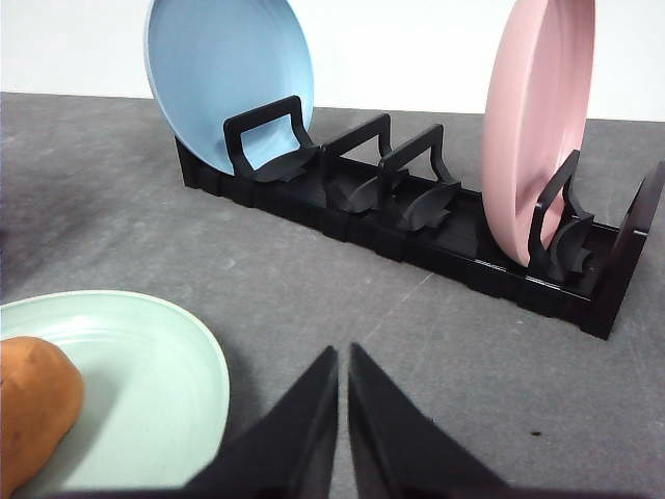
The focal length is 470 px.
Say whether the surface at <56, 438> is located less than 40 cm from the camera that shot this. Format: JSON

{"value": true}

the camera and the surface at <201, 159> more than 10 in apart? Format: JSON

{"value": true}

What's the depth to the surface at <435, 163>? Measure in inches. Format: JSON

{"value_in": 16.8}

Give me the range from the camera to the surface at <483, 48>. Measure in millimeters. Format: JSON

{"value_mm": 641}

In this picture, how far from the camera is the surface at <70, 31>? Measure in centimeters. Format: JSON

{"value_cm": 72.9}

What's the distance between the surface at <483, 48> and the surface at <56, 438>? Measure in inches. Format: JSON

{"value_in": 25.3}

